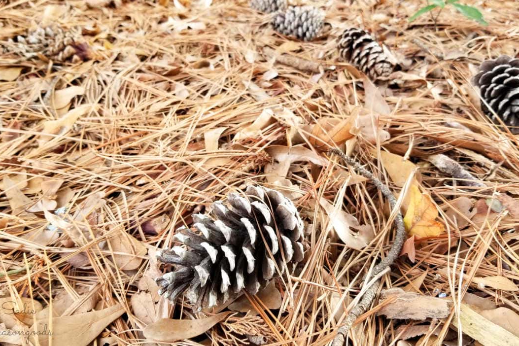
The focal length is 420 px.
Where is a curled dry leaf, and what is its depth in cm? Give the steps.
Position in the image: (181, 328)
Edge pixels: (143, 333), (233, 313)
Span in the image = sqrt((233 - 143)^2 + (333 - 313)^2) = 92 px
Physical span: about 5.3 cm
Distance from the camera = focal length * physical span / span in the image = 420 * 5.3 / 92 = 24.2 cm
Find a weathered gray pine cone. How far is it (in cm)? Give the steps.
Position in the image: (233, 249)
Edge pixels: (159, 292), (296, 210)
Span in the image = sqrt((296 - 159)^2 + (292 - 210)^2) = 160 px
Physical span: about 9.4 cm
Distance from the camera = focal length * physical span / span in the image = 420 * 9.4 / 160 = 24.7 cm
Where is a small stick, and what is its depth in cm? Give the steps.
Position in the image: (382, 262)
Edge pixels: (341, 345), (376, 179)
Span in the image = sqrt((376 - 341)^2 + (345 - 179)^2) = 170 px
Physical span: about 10.7 cm
Distance from the camera = focal length * physical span / span in the image = 420 * 10.7 / 170 = 26.4 cm
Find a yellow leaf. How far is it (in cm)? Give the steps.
Position in the image: (421, 215)
Edge pixels: (412, 184), (428, 236)
Span in the image = sqrt((428 - 412)^2 + (236 - 184)^2) = 54 px
Physical span: about 3.5 cm
Distance from the camera = focal length * physical span / span in the image = 420 * 3.5 / 54 = 27.2 cm
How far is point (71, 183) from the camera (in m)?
0.341
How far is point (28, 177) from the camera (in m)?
0.347
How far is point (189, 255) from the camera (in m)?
0.242
